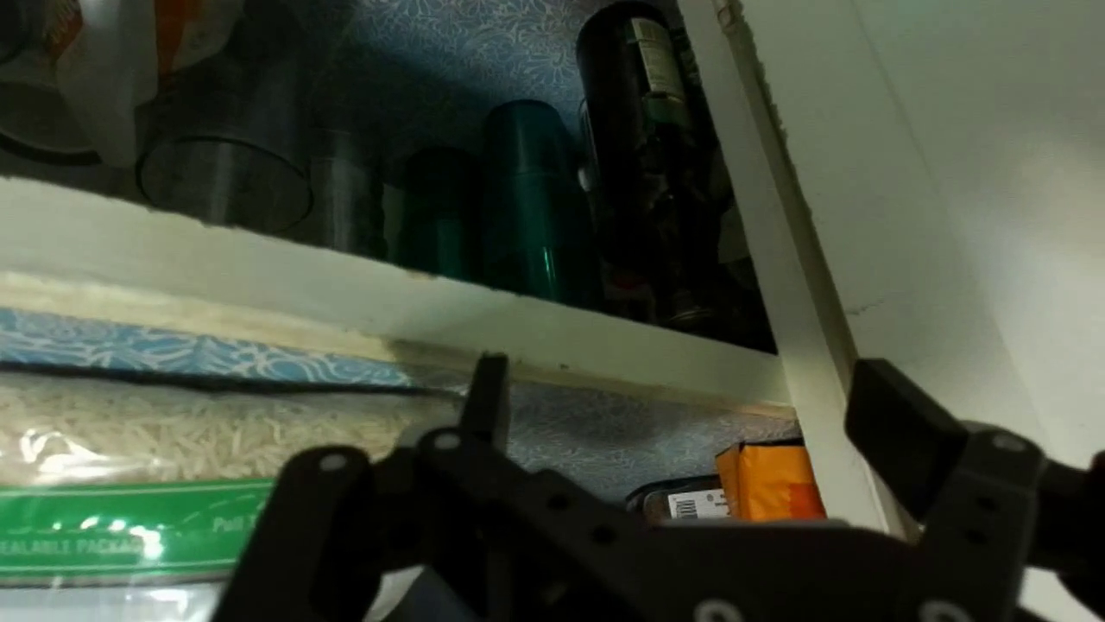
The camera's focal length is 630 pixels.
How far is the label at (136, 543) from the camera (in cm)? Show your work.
True size ~ 1.9 cm
Opposite edges: (135, 485), (137, 575)
Size in pixels = sqrt((137 - 135)**2 + (575 - 485)**2) = 90 px
Depth = focal length * true size / size in pixels = 630 * 1.9 / 90 = 13.3 cm
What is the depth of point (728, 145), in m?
0.304
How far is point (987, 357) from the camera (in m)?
0.197
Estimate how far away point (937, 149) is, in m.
0.229
